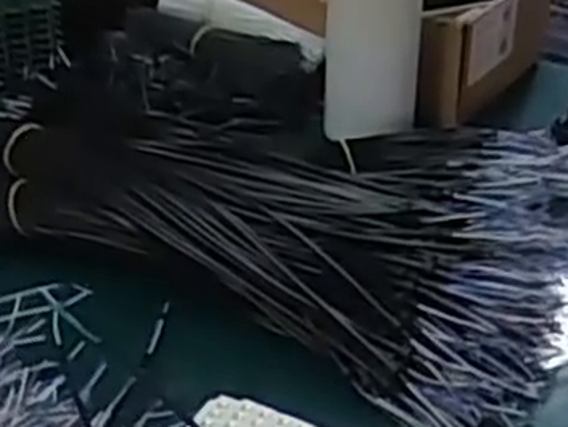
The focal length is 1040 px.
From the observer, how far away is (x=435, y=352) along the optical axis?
0.49 metres

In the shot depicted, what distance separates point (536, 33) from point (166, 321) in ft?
1.41

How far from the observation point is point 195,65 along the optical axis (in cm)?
79.3

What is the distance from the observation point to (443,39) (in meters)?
0.74

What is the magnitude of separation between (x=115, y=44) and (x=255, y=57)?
0.411ft

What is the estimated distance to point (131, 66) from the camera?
31.84 inches

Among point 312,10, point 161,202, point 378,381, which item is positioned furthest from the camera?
point 312,10

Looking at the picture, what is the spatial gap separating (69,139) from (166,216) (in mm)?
93

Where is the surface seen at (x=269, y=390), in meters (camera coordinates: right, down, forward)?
(-0.007, 0.088, 0.519)

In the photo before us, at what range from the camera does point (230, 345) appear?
542 mm

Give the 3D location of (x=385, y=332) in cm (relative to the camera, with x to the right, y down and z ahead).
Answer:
(4.8, 5.7, 50.0)

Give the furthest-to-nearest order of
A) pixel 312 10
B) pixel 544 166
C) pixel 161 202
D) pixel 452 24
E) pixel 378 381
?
pixel 312 10 → pixel 452 24 → pixel 544 166 → pixel 161 202 → pixel 378 381

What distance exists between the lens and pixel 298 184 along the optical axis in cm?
58.2

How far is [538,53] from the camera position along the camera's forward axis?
0.86 metres

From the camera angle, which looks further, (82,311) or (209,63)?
(209,63)

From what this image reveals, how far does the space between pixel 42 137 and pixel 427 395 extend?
0.29 meters

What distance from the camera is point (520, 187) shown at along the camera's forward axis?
2.035ft

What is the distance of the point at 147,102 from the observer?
76.6 centimetres

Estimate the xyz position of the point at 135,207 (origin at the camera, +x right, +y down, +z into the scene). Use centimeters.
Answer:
(-8.3, -0.4, 58.0)

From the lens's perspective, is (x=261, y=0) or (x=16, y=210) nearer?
(x=16, y=210)

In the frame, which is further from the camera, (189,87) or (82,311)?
(189,87)

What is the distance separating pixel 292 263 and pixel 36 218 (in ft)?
0.54

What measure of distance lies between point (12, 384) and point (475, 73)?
428mm
